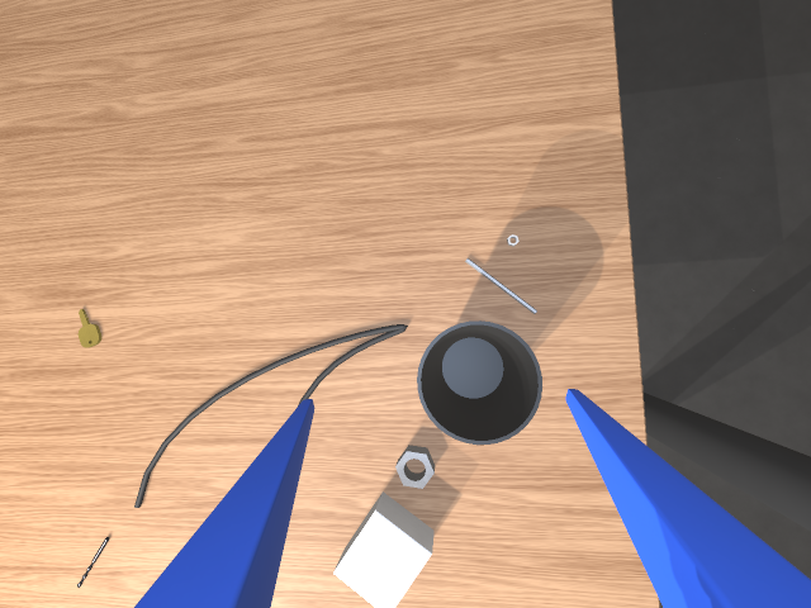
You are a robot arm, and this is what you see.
**Question:** How far ahead of the fingertips, along the approach axis, is the nut at (413, 476)?
(A) 20.8cm (B) 11.9cm (C) 36.3cm (D) 6.9cm
**Answer:** (B) 11.9cm

**Question:** Distance from the end of the fingers to the cup, please.
(A) 34.3cm (B) 22.9cm (C) 51.6cm
**Answer:** (B) 22.9cm

**Question:** Relative to the gripper, where exactly is the block: left/right, above/below, ahead/behind?
(A) right 2.8cm, up 26.0cm, forward 7.0cm (B) left 2.8cm, up 26.0cm, forward 7.0cm (C) left 2.8cm, down 26.0cm, forward 7.0cm (D) right 2.8cm, down 26.0cm, forward 7.0cm
**Answer:** (C) left 2.8cm, down 26.0cm, forward 7.0cm

**Question:** Are my fingertips within 50cm of the driver bit at (501, 286)?
(A) No (B) Yes
**Answer:** (B) Yes

**Question:** If we only count the gripper's forward direction, how far is pixel (473, 607) from the fingertips?
(A) 5.4cm (B) 2.9cm
**Answer:** (A) 5.4cm

**Question:** right of the claw: pixel (473, 607)?
(A) No (B) Yes
**Answer:** (B) Yes

**Question:** Is the gap between the fingertips and pixel (404, 214) smaller than 10cm?
(A) Yes (B) No
**Answer:** (B) No

**Question:** What is the lateral distance, with direction, from the gripper tips to the nut at (413, 476)?
**Answer:** Left 0.2cm

